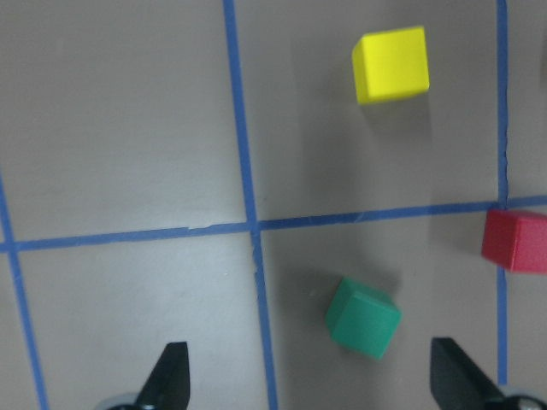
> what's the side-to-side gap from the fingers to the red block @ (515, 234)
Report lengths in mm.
194 mm to the right
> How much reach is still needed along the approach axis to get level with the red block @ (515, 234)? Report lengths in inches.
7 in
